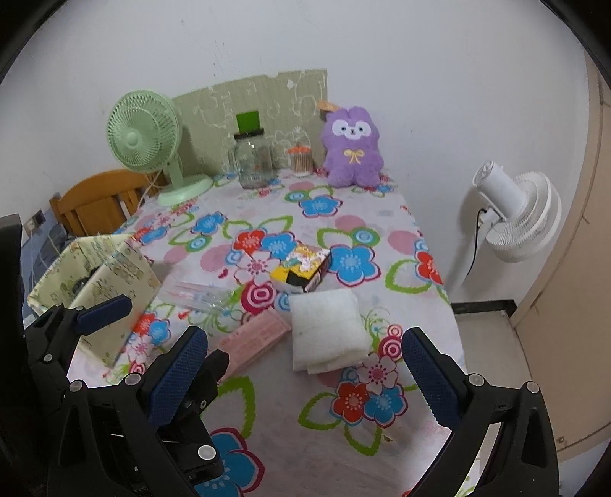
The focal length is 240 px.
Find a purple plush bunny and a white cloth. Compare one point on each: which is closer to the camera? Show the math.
Purple plush bunny: at (348, 137), depth ~ 46.8 cm
White cloth: at (332, 338), depth ~ 20.6 cm
Compare the depths: 20.6 < 46.8
Answer: white cloth
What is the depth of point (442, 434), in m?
0.139
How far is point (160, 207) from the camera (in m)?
0.544
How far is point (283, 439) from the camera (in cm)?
15.8
